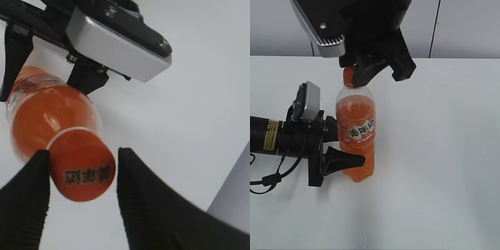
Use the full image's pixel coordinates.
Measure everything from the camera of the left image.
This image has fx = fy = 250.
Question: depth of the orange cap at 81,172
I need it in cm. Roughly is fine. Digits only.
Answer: 11

